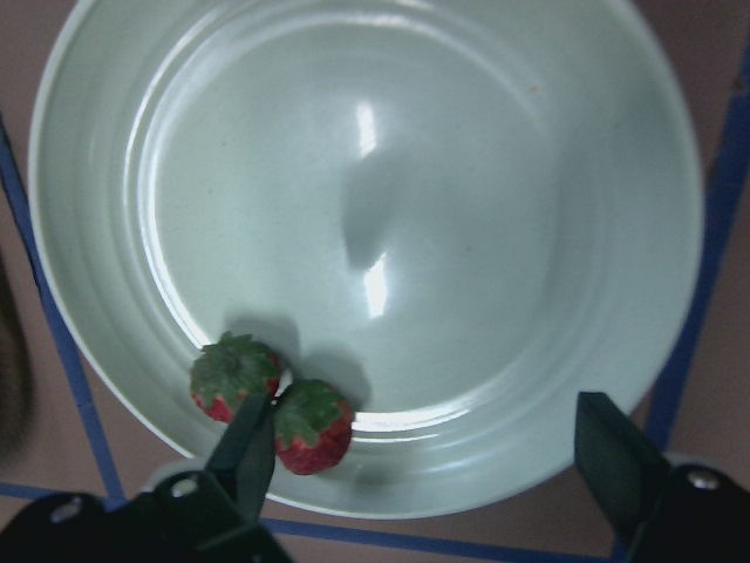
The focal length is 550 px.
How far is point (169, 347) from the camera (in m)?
0.207
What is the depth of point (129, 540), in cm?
9.6
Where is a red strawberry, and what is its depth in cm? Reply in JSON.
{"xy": [313, 416], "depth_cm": 19.4}
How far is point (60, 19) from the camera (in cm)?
17.0
